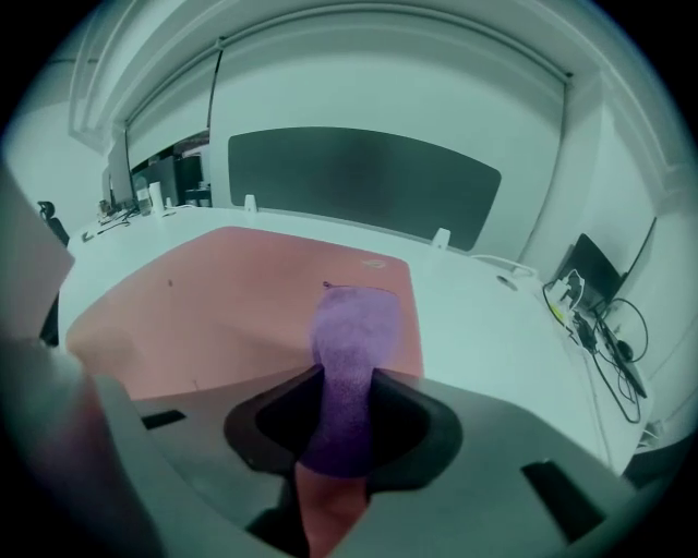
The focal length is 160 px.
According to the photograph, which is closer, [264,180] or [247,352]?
[247,352]

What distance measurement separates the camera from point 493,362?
13.6 centimetres

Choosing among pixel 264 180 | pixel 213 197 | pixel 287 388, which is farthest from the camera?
pixel 213 197

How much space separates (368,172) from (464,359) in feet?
1.370

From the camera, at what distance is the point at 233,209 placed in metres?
0.494

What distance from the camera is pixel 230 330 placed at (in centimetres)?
12.8

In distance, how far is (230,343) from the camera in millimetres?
118

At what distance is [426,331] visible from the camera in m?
0.165

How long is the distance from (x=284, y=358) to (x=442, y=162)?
1.553 feet

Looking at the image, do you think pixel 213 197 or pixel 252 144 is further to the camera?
pixel 213 197

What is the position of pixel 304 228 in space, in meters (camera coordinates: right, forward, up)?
(-0.109, 0.387, 0.140)

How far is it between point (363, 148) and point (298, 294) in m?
0.376

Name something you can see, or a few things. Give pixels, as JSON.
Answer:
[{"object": "cloth", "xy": [352, 353]}]

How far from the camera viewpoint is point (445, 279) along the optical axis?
27.2 cm

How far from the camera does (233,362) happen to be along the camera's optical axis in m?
0.106

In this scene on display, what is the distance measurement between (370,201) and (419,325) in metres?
0.344

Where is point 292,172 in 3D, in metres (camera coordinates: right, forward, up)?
(-0.153, 0.386, 0.307)

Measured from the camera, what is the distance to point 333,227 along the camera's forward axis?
417 millimetres
